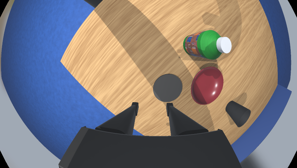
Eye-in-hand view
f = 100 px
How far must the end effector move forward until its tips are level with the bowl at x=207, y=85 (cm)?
18.6 centimeters
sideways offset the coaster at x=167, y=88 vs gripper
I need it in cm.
Right 4.6 centimeters
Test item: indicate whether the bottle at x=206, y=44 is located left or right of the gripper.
Right
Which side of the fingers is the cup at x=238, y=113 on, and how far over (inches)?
Right 13.2 inches
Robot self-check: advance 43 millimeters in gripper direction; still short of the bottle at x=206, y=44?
Yep
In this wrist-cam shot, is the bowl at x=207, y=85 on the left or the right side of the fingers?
Right
